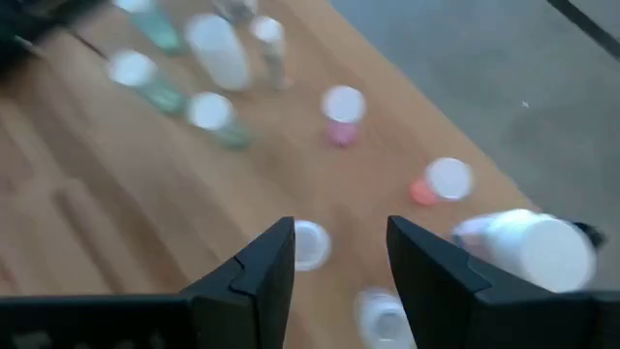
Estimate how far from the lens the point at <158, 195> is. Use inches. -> 16.4
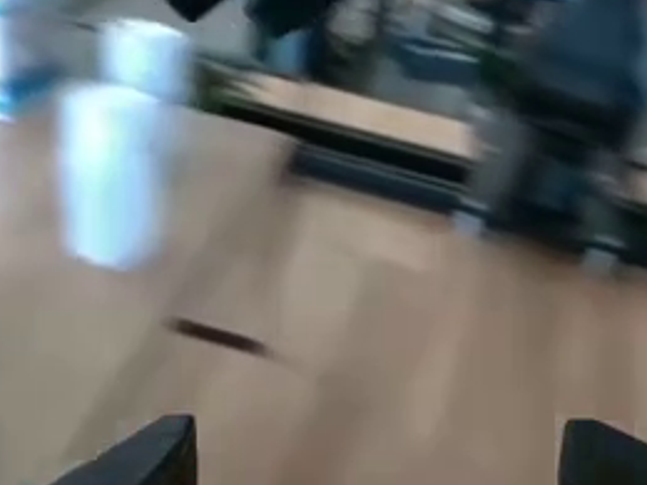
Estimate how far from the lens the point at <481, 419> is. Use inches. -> 19.0
